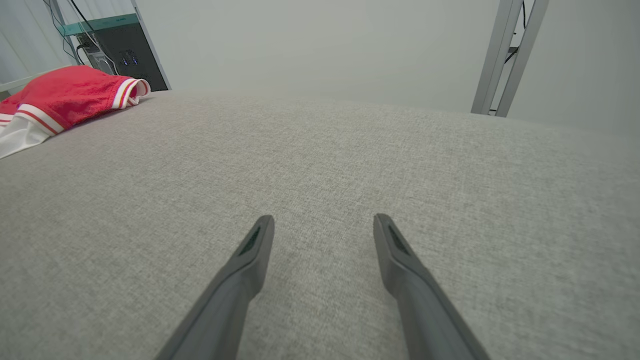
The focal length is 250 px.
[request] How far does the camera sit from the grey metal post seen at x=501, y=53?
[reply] 421 millimeters
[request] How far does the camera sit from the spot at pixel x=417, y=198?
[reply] 134 millimeters
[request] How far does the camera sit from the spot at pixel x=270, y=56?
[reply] 625 millimeters
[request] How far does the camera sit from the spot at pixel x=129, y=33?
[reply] 1353 millimeters
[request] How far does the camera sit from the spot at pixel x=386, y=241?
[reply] 87 millimeters
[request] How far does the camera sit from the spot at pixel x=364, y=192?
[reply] 141 millimeters
